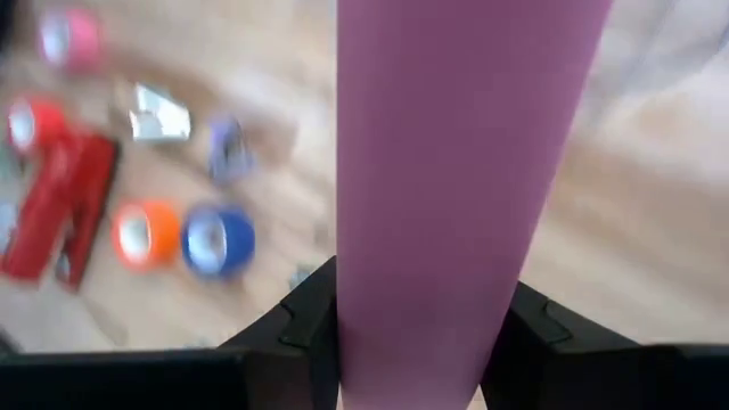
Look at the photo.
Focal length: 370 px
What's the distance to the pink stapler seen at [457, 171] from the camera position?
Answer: approx. 2 in
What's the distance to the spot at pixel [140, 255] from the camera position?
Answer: approx. 14 in
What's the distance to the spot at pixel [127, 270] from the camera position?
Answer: approx. 15 in
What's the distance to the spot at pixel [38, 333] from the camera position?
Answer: approx. 17 in
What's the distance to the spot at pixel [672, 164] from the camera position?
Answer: approx. 9 in
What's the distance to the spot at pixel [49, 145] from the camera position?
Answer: approx. 16 in
